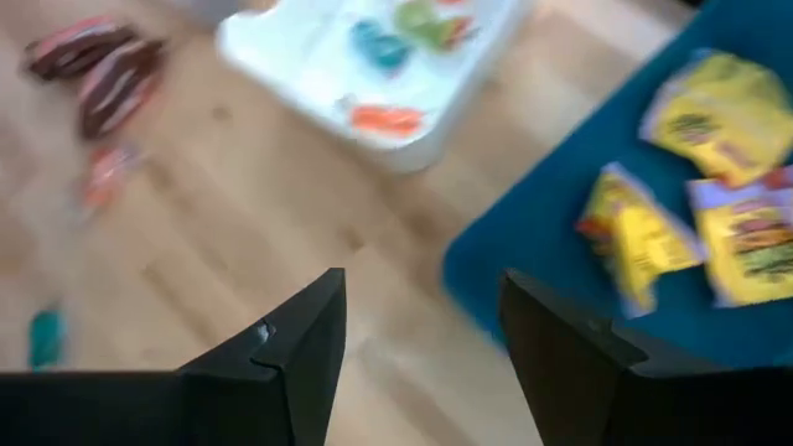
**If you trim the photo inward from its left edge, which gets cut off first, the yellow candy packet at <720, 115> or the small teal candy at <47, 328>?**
the small teal candy

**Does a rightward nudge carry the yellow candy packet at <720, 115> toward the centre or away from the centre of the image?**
away from the centre

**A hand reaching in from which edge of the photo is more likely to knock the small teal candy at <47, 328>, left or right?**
left

